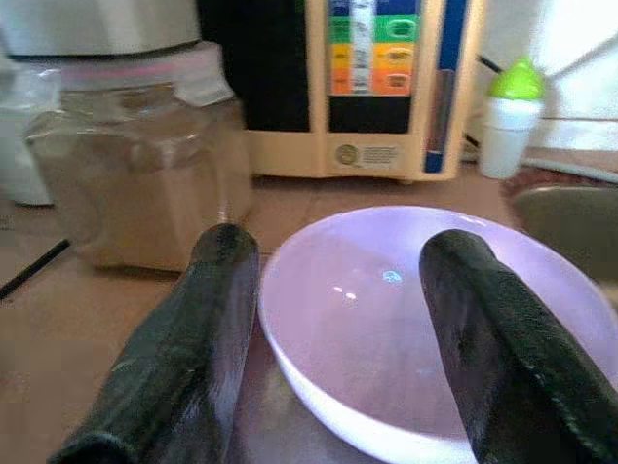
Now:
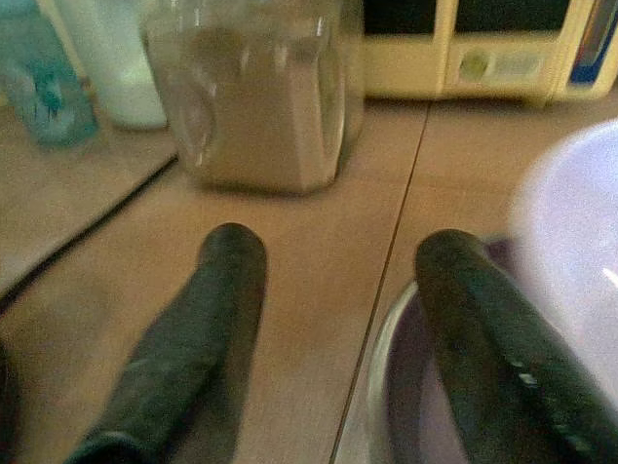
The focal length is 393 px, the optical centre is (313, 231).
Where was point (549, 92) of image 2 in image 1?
[409, 173]
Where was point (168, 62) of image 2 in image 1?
[54, 161]
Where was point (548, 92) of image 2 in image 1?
[408, 173]
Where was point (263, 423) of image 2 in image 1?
out of view
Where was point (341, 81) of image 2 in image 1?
[219, 175]
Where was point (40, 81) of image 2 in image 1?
out of view
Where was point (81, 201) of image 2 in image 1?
out of view
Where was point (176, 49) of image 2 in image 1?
[61, 151]
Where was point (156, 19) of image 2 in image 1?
[40, 126]
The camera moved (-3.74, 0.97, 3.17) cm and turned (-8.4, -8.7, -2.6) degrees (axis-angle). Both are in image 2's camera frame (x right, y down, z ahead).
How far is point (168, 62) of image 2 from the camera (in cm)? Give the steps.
Match in image 1: (54, 161)
Lens distortion: small
Without the rotation = (54, 161) rotated by (8.4, 8.7, 2.6) degrees = (129, 98)
Parallax in x = 129 − 168 = -39 px
Pixels from centre = 129 − 313 = -184 px
Depth = (focal length × move right − pixels from centre × move ahead) ÷ parallax = (393 × (-3.74) − (-184) × 3.17) ÷ (-39) = (-1469.82 − (-583.28)) ÷ (-39) = -886.54 ÷ (-39) = 22.7 cm
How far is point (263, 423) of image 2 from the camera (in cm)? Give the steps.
Match in image 1: out of view, so can't triangulate
Estimated depth ≈ 15.2 cm
